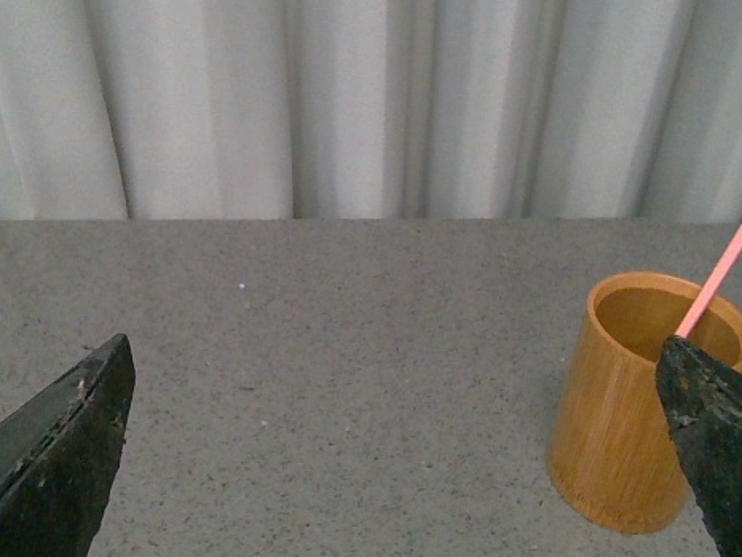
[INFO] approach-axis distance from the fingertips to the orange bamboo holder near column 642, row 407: 15 centimeters
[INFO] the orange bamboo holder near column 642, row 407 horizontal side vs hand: right
